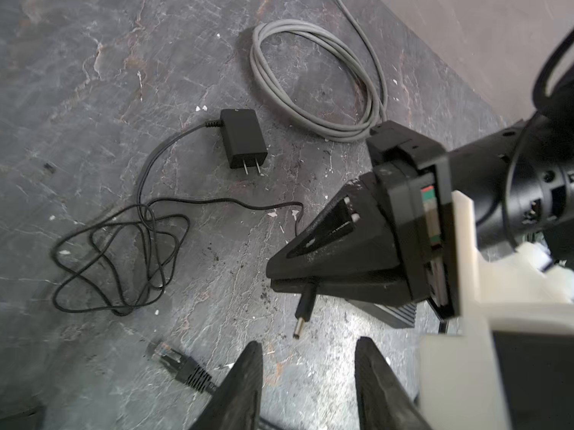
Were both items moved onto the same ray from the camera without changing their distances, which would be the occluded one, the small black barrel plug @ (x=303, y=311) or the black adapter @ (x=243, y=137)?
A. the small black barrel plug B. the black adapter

B

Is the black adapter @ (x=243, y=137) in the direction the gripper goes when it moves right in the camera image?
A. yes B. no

B

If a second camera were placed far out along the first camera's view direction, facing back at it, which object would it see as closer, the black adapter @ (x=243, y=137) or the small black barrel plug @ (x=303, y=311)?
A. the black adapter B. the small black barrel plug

A

